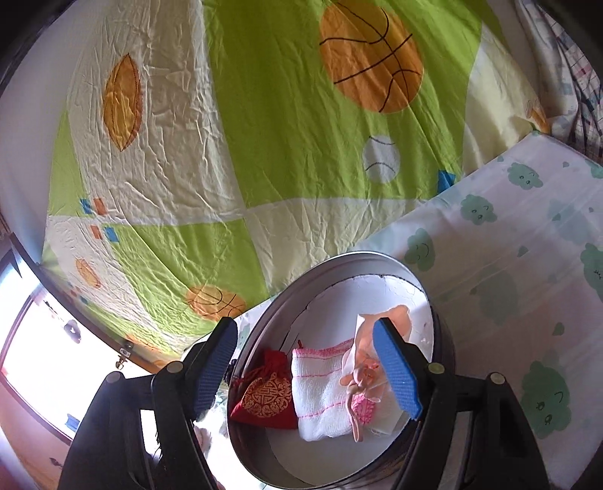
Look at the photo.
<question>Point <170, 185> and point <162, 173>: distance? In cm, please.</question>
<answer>~2.4 centimetres</answer>
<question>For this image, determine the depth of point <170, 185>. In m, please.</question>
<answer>Approximately 0.311 metres.</answer>
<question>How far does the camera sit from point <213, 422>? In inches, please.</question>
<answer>Roughly 13.6 inches from the viewpoint.</answer>
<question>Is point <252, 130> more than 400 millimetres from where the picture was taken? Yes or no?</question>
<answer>No</answer>
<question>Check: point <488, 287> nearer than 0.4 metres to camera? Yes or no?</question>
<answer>Yes</answer>
